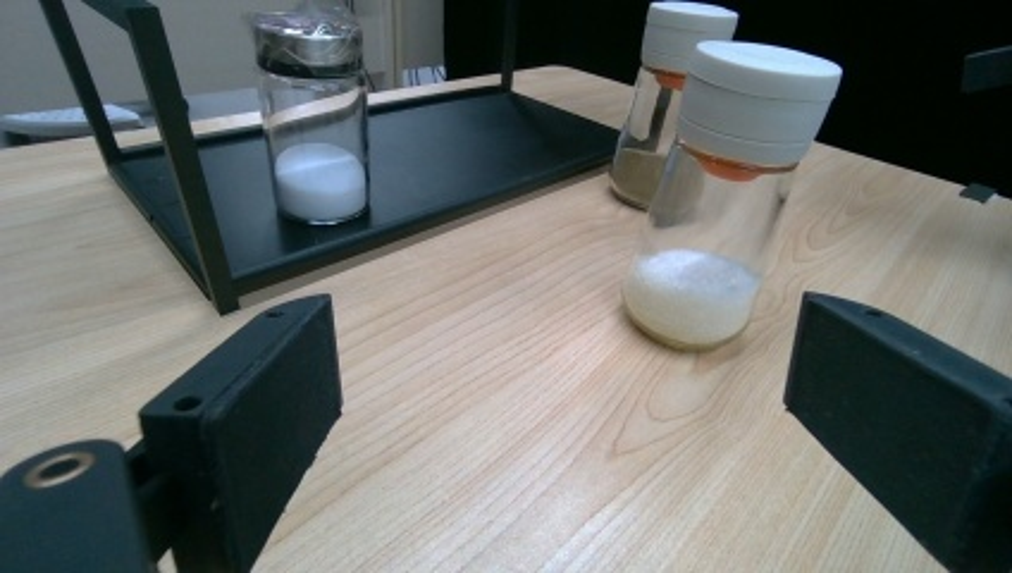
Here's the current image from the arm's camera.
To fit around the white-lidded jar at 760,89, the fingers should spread 5.2 centimetres.
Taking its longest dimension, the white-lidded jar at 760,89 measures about 13.7 centimetres.
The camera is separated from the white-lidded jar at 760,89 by 18.9 centimetres.
